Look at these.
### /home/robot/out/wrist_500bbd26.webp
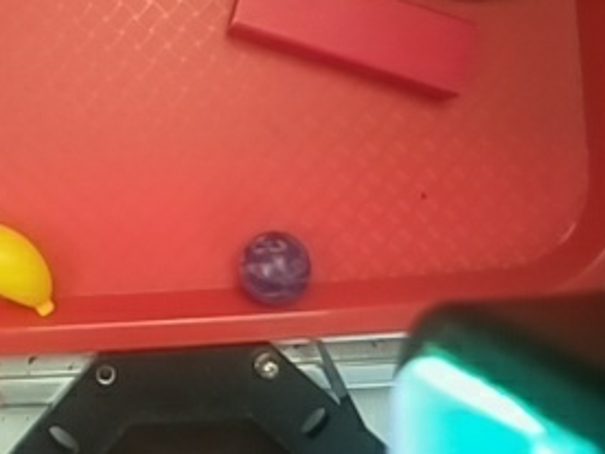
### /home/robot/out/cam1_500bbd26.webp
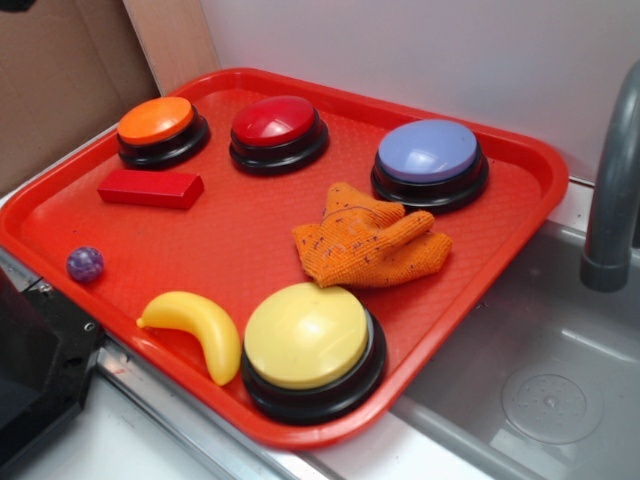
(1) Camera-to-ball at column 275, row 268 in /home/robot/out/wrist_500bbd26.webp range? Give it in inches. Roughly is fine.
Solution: 11 inches.
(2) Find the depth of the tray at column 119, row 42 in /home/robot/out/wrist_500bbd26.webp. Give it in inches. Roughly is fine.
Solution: 11 inches.
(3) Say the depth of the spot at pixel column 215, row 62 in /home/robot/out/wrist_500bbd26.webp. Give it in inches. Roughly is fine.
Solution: The camera is 11 inches from the spot at pixel column 215, row 62 in /home/robot/out/wrist_500bbd26.webp.
